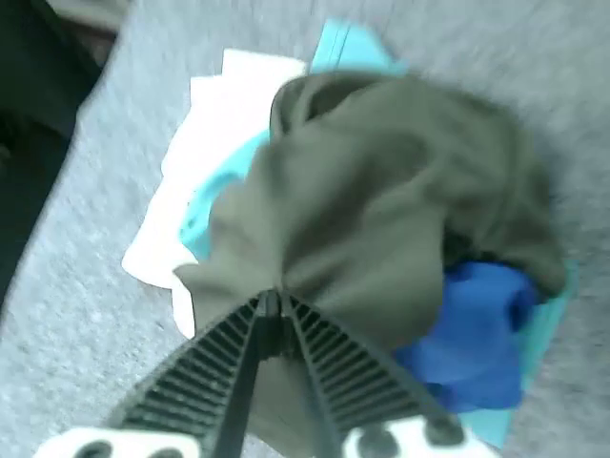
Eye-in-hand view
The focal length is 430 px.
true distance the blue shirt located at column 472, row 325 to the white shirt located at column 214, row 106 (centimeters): 23.9
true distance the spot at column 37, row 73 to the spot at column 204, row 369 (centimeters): 45.7
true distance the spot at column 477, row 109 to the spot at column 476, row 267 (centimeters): 7.7
